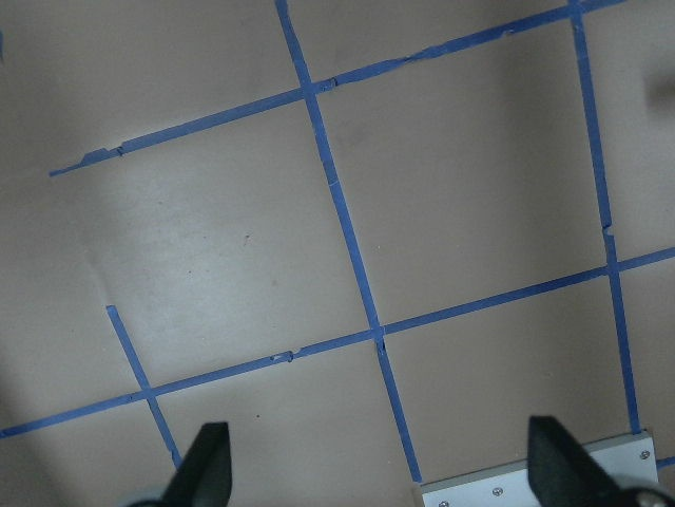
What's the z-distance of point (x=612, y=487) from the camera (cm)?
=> around 11.1 centimetres
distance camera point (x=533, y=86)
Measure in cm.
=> around 43.0 centimetres
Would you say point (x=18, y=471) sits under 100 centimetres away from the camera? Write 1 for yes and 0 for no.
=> 1
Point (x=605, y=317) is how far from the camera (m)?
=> around 0.488 metres
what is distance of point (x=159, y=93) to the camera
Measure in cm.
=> around 43.0 centimetres
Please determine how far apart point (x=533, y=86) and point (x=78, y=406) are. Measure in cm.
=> around 54.9 centimetres
